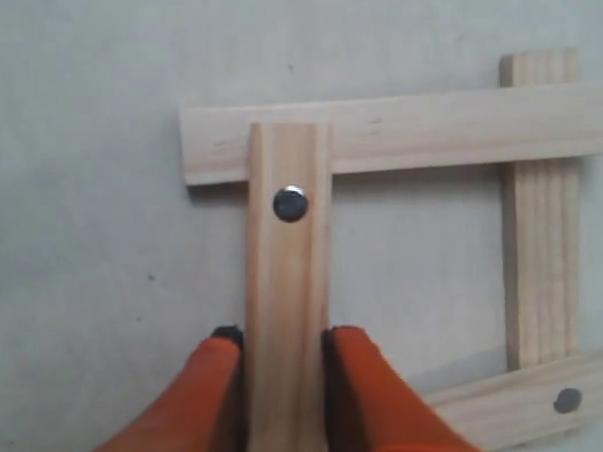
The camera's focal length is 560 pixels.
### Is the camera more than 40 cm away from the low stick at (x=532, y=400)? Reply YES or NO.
NO.

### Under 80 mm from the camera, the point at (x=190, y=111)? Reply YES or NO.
NO.

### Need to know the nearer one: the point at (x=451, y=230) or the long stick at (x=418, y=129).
The long stick at (x=418, y=129).

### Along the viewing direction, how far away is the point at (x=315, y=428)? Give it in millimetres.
121 mm.

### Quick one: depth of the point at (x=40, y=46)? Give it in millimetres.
122 mm.

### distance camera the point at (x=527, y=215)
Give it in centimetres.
14.9 cm.

